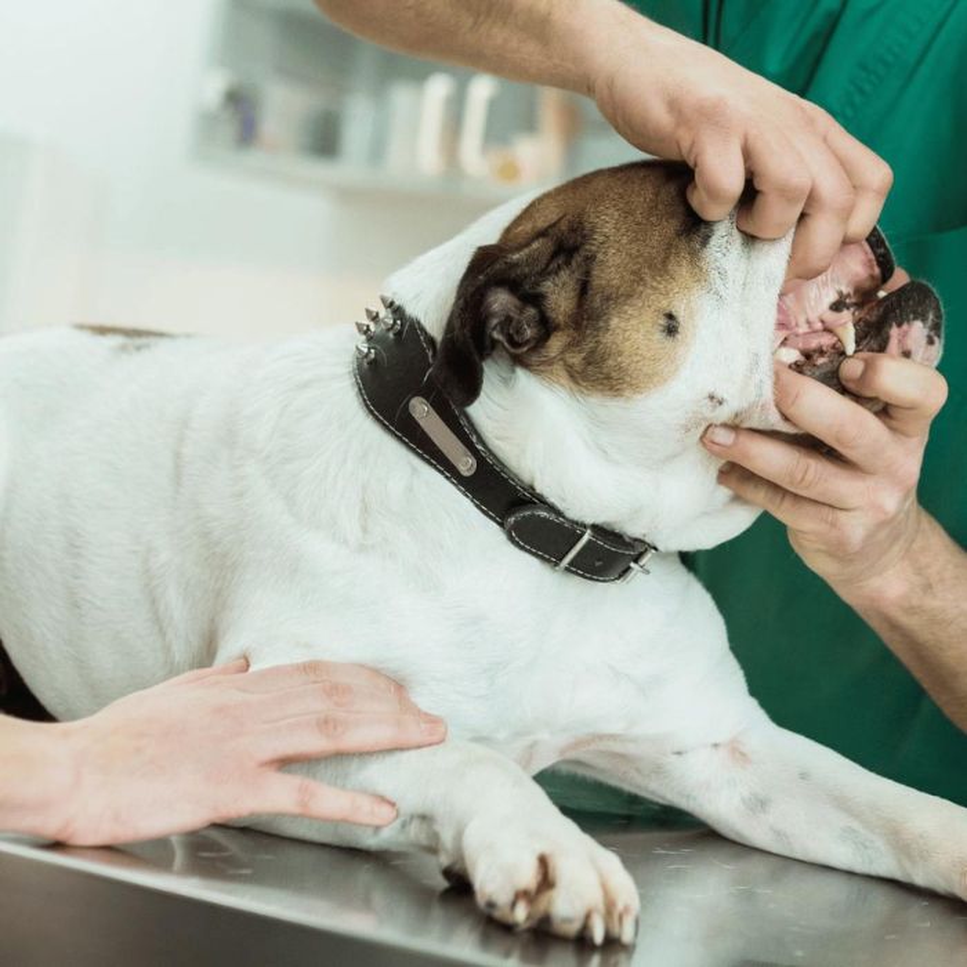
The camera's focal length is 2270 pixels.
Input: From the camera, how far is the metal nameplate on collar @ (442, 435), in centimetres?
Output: around 110.6 centimetres
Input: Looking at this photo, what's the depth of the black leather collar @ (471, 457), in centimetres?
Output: around 110.4 centimetres
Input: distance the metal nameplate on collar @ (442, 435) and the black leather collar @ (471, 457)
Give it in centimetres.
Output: around 1.8 centimetres
